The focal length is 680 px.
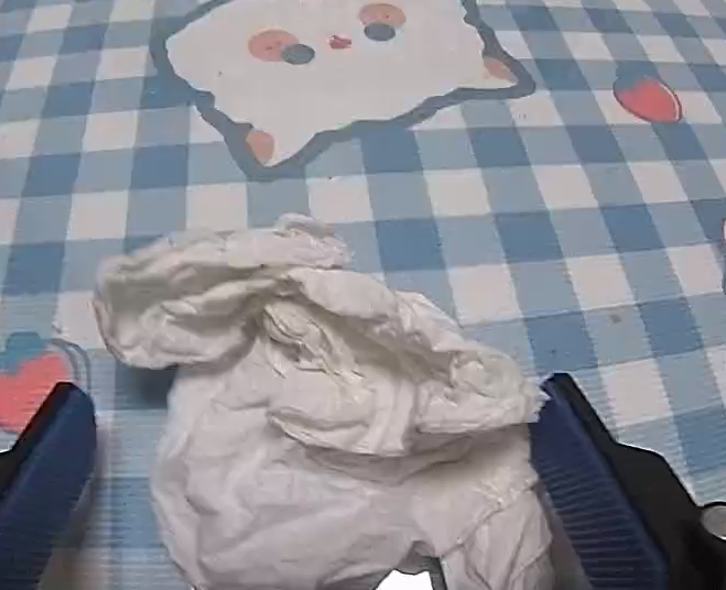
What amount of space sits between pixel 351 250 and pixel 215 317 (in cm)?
4.5

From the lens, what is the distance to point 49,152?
0.546 ft

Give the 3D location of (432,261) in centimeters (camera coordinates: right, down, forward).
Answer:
(1.6, -0.8, 15.6)

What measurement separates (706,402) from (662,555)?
80 mm

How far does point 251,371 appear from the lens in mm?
122

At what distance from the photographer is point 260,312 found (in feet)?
0.397

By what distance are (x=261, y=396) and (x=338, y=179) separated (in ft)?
0.225

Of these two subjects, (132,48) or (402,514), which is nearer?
(402,514)

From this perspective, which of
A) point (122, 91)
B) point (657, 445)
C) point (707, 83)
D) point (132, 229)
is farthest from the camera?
point (707, 83)

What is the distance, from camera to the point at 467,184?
169 millimetres

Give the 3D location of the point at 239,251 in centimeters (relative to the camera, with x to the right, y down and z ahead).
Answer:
(-2.2, -0.8, 12.0)

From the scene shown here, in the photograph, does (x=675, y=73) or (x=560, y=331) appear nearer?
(x=560, y=331)

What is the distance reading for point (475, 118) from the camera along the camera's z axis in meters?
0.182

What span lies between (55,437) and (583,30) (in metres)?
0.201

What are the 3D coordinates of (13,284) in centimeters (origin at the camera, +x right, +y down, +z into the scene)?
(-8.2, -0.1, 14.5)

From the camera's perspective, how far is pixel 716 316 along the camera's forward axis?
15.3 centimetres

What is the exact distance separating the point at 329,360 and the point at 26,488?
55 mm

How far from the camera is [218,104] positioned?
17.9cm

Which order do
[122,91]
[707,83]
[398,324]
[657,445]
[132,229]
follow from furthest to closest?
[707,83] > [122,91] > [132,229] > [657,445] > [398,324]

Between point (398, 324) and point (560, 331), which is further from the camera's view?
point (560, 331)

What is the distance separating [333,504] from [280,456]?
0.49 inches

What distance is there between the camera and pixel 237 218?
15.9cm

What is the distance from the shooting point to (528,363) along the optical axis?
14.4 centimetres
